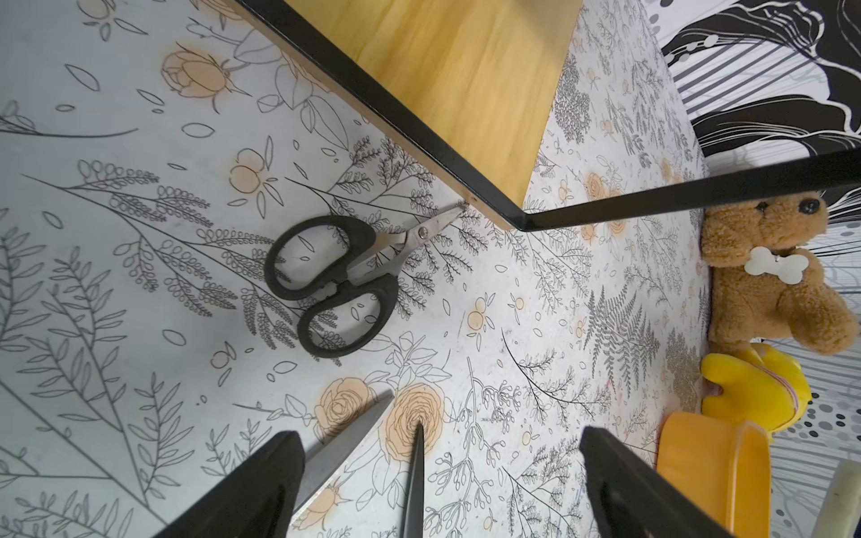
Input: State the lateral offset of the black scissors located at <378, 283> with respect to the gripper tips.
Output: left: 1.1 inches
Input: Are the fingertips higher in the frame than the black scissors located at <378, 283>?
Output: no
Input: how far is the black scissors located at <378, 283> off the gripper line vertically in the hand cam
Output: up: 0.7 inches
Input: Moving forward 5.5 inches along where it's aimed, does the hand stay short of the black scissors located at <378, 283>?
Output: no
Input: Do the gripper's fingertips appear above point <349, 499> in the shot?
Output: yes
